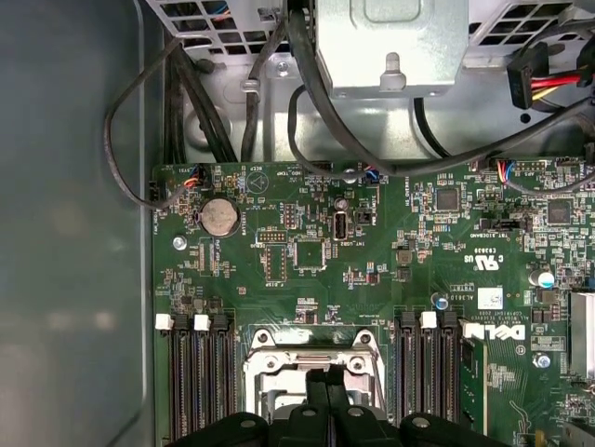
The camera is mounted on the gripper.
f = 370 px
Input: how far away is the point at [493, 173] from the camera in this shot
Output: 19.5 centimeters or so.
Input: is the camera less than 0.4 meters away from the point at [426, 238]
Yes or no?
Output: yes
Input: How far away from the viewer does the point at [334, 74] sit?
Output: 11.8 centimeters, roughly.
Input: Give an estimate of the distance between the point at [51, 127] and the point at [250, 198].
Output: approx 9.7 centimeters
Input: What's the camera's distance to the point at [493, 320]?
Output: The camera is 19.5 centimeters from the point at [493, 320].
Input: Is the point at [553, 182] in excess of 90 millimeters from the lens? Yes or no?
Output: yes
